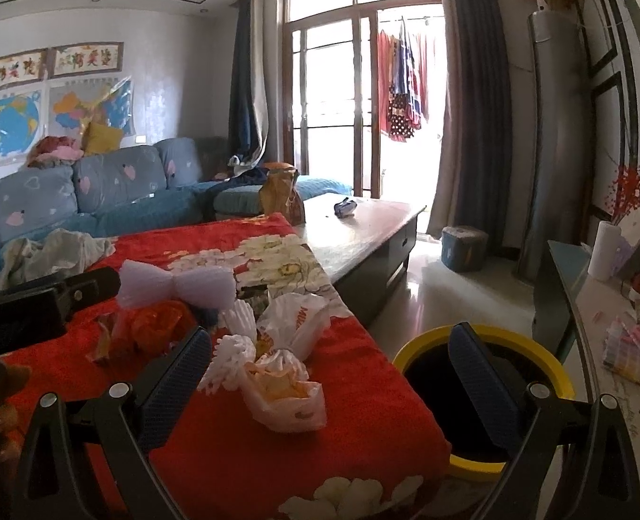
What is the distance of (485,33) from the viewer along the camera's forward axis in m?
1.321

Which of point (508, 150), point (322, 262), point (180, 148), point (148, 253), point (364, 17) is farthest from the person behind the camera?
point (180, 148)

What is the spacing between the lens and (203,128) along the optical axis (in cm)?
312.3

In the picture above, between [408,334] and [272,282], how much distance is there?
960 millimetres

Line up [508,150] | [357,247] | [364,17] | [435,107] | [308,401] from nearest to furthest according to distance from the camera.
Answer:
[308,401] < [357,247] < [508,150] < [364,17] < [435,107]

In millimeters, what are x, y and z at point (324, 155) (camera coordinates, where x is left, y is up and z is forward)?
(-38, 1061, 2847)

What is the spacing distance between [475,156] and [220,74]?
10.043ft

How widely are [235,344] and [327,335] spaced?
0.434 ft

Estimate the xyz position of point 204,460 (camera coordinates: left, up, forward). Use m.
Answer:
(0.091, -0.157, 0.175)

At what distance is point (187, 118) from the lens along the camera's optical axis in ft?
9.621

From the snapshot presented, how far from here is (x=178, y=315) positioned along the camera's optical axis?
26.1cm

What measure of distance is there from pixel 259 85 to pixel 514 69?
236.7 cm

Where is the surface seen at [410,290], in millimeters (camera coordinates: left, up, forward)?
(-511, -178, 1601)

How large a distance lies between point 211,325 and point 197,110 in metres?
3.537

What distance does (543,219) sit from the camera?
139.8 cm

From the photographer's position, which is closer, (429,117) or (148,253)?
(148,253)

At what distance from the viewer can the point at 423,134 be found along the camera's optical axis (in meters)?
2.655

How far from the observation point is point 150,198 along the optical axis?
6.941 feet

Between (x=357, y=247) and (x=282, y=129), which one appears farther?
(x=282, y=129)

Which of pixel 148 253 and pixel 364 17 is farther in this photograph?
pixel 364 17

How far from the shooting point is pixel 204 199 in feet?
7.429

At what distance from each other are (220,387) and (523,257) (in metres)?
1.960

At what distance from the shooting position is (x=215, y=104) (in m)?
3.112
